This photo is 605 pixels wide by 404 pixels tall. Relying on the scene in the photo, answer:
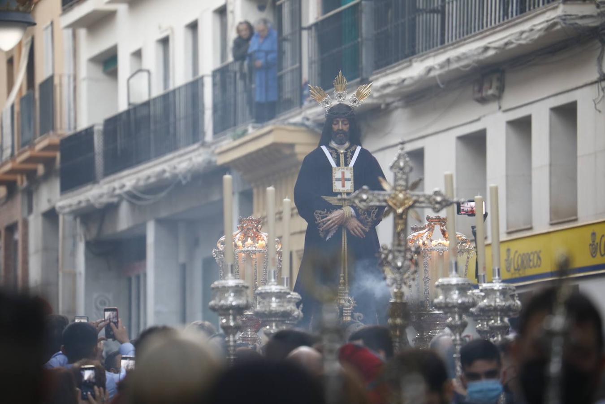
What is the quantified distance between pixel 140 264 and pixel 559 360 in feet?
142

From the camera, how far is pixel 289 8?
37.6m

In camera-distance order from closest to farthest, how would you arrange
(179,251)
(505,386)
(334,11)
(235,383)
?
1. (235,383)
2. (505,386)
3. (334,11)
4. (179,251)

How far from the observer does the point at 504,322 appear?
13.7 meters

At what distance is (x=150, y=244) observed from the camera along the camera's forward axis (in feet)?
153

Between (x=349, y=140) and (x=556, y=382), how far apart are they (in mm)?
10048

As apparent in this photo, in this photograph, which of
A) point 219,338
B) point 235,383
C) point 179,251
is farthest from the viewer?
point 179,251

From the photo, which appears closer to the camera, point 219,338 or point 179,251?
point 219,338

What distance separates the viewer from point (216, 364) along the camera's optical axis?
7.70 meters

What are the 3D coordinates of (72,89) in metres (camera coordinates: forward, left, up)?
(53.02, 4.39, 2.16)

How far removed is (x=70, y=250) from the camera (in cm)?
5353

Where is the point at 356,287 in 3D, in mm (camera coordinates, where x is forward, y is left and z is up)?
(16510, -322, -511)

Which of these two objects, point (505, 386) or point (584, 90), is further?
point (584, 90)

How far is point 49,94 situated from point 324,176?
121ft

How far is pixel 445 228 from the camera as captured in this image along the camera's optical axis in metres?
15.9

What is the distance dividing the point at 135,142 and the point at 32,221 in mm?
12283

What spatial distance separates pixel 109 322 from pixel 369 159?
2.11 meters

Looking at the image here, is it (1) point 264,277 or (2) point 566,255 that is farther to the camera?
(1) point 264,277

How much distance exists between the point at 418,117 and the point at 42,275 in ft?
71.4

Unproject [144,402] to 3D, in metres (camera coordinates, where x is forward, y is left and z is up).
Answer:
(7.37, 0.42, -0.53)

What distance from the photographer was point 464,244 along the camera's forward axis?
1589 cm

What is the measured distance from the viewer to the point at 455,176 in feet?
100

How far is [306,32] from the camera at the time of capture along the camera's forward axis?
120ft
